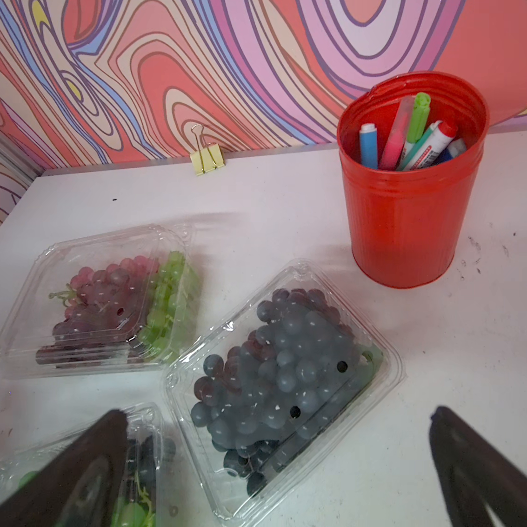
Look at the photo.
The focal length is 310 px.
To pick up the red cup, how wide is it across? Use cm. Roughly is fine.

Just about 11 cm.

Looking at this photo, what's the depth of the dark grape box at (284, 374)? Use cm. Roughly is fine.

The depth is 25 cm.

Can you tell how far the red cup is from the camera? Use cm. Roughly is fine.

It's roughly 24 cm from the lens.

